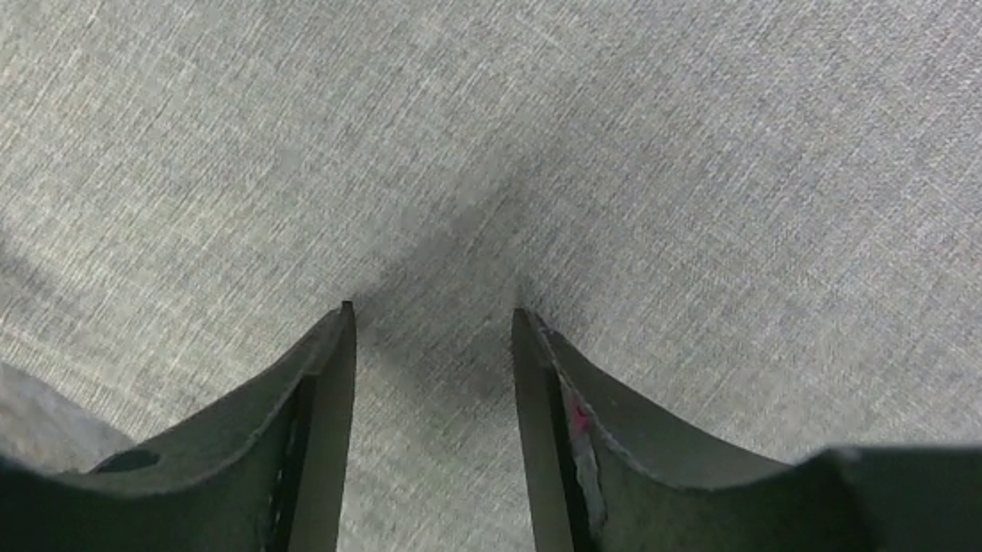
The cloth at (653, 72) is on the left or the right of the end effector?
Right, judging by the image.
Ignoring left-right and up-down, how far ahead of the fingers along the approach axis is the cloth? No need to be exact.
0.04 metres forward.
